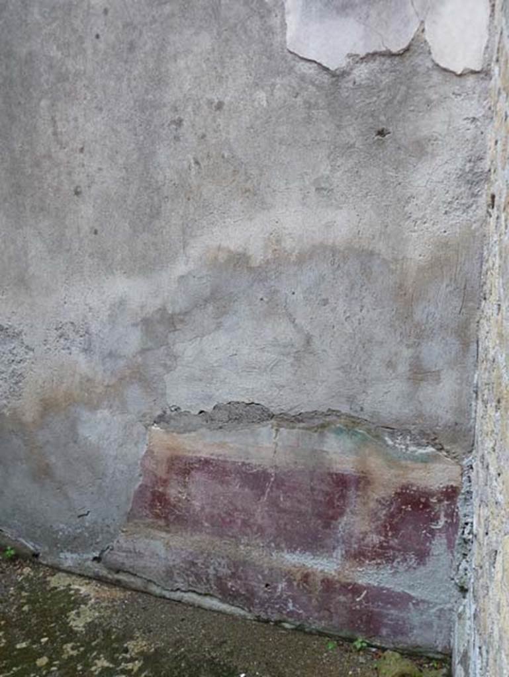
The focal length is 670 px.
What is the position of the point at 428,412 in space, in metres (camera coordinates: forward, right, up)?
(1.90, 0.50, -0.21)

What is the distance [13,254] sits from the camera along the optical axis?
7.28 ft

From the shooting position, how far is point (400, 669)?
200cm

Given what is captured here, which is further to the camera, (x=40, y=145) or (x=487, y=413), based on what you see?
(x=40, y=145)

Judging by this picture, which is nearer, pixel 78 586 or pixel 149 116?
pixel 149 116

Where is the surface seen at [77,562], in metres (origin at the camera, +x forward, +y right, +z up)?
(2.44, -0.65, -0.83)

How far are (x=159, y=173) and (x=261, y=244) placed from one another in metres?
0.38

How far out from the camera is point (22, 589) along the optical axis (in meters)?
2.41

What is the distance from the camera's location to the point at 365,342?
192 cm

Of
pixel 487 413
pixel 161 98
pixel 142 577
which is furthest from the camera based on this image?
pixel 142 577

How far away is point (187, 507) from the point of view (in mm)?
2201

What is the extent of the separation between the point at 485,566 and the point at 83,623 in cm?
137

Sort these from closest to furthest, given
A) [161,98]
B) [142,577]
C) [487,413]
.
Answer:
[487,413] → [161,98] → [142,577]

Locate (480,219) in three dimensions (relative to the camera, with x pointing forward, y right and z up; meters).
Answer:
(1.75, 0.59, 0.31)

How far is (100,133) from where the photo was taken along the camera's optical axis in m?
2.03

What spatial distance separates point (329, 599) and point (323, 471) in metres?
0.42

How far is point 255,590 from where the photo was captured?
219cm

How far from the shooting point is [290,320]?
197 cm

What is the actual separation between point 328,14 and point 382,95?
250 millimetres

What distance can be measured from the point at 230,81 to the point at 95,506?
1.49m

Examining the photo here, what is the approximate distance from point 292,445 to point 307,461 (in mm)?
68

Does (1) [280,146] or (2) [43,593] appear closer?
(1) [280,146]

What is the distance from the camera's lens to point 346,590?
207cm
